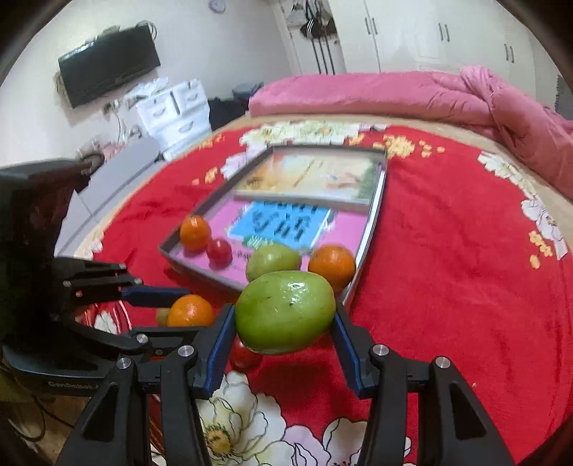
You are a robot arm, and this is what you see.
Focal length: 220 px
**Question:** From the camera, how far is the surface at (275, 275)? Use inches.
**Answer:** about 4.2 inches

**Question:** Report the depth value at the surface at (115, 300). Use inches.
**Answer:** about 5.1 inches

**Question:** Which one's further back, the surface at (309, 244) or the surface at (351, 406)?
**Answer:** the surface at (309, 244)

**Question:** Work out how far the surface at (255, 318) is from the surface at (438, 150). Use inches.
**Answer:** about 16.4 inches

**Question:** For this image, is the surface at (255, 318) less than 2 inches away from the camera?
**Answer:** no

